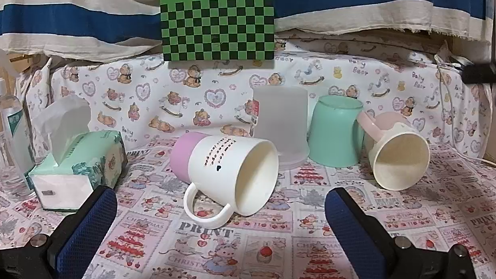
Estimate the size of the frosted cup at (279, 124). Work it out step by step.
Actual size ≈ 11.6 cm
Endpoints: (279, 85), (279, 167)
Size in pixels = 167 − 85 = 82 px
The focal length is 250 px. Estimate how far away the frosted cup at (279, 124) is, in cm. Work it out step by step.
Depth = focal length × actual size ÷ size in pixels = 250 × 11.6 ÷ 82 = 35.4 cm
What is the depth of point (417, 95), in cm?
34.2
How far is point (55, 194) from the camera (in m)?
0.235
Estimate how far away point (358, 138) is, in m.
0.314
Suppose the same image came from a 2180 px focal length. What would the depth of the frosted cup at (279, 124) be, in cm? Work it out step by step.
Depth = focal length × actual size ÷ size in pixels = 2180 × 11.6 ÷ 82 = 308.4 cm
